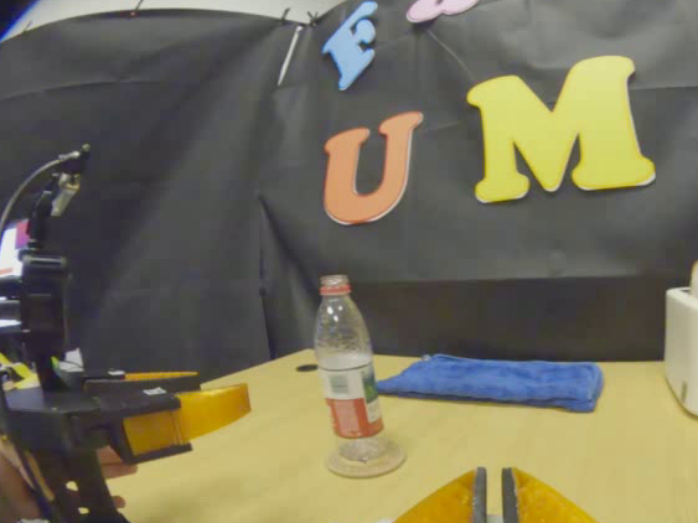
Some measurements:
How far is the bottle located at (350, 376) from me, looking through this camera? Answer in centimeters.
~39.2 cm
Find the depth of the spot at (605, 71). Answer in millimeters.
~570 mm
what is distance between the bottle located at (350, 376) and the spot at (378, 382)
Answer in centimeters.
~27.3 cm
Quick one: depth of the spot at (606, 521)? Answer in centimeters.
~19.4 cm
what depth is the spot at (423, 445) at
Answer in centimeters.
~41.5 cm
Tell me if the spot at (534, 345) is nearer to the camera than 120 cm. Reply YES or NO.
YES
